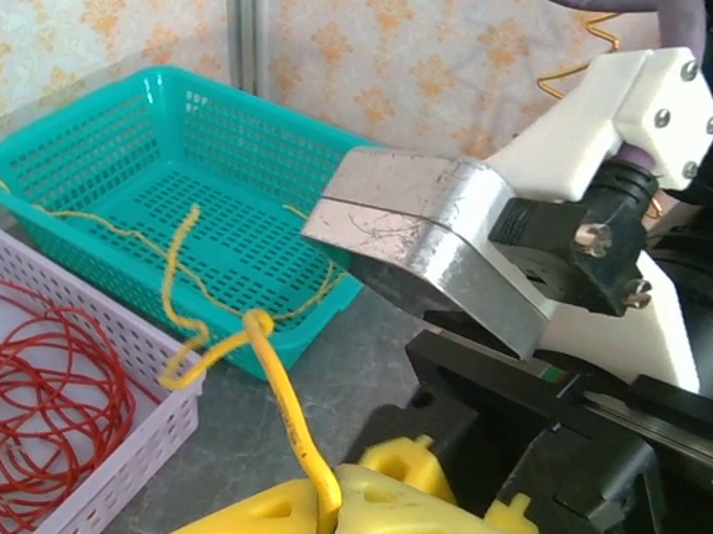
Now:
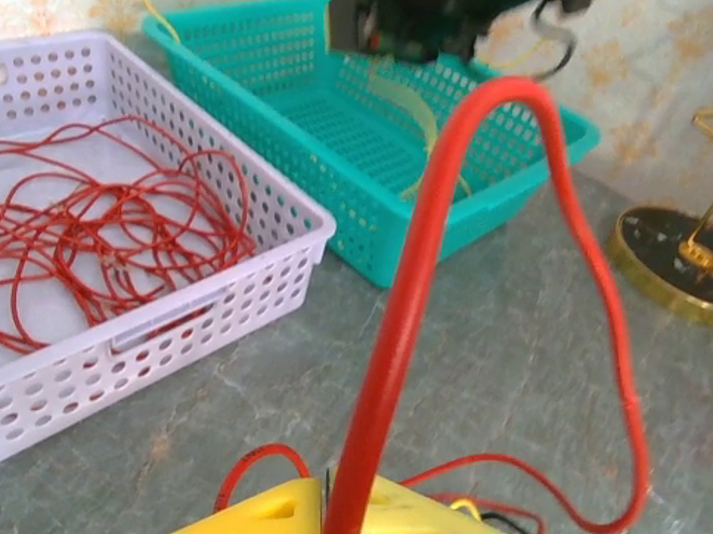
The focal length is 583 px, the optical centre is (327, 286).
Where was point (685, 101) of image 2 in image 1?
[509, 102]
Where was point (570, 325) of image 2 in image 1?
hidden
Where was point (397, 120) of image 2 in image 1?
[251, 180]
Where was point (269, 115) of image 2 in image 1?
[116, 261]
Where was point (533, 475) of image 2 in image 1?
hidden
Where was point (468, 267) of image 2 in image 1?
[346, 329]
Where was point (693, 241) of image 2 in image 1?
hidden
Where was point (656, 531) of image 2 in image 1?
out of view
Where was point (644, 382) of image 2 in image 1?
hidden
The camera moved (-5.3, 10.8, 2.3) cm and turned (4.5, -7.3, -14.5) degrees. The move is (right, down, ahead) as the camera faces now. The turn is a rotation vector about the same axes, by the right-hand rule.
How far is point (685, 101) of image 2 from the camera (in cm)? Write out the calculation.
Same point in image 1: (509, 102)
Lens distortion: small
With the camera's turn undone = (509, 102) rotated by (-4.5, 7.3, 14.5) degrees = (626, 205)
Shift in y = 205 - 101 = 104 px
Pixels from centre = 205 - 286 = -81 px
Depth = (focal length · move down - pixels from centre · move ahead) / shift = (583 · 10.8 - (-81) · 2.3) / 104 = (6296.4 - (-186.3)) / 104 = 6482.7 / 104 = 62.3 cm
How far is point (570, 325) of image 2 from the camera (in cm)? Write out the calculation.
Same point in image 1: hidden, so can't triangulate
Estimated depth ≈ 47.2 cm
